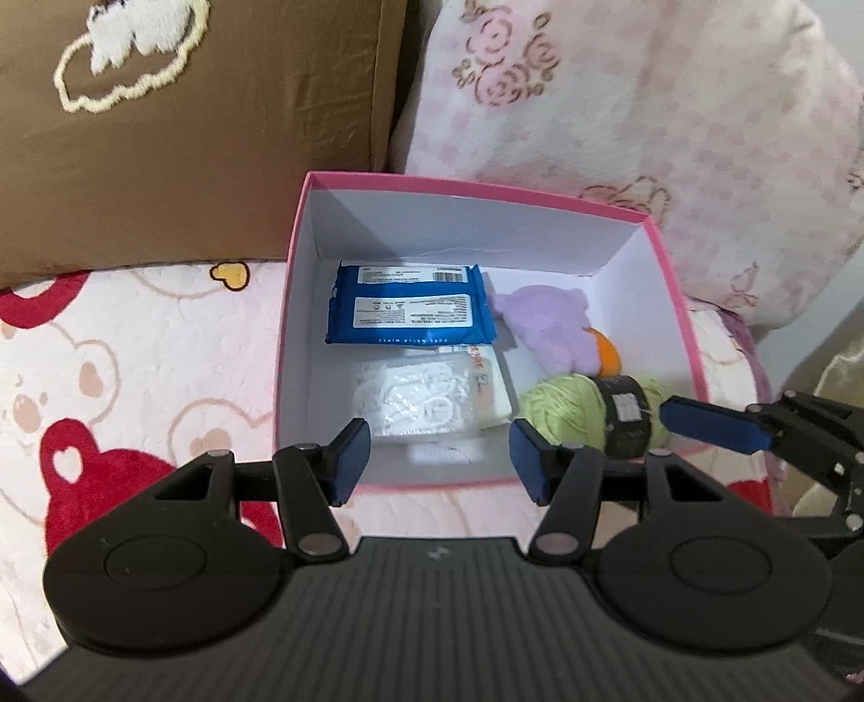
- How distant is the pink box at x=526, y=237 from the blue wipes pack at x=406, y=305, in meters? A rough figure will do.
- ~0.12 meters.
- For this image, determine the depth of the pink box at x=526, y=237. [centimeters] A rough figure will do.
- ~34 centimeters.
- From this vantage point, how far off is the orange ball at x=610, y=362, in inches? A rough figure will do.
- ~13 inches.
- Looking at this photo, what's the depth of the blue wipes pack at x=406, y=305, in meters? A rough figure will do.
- ~0.32 meters.
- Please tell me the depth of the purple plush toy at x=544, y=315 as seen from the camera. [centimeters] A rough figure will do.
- ~33 centimeters.
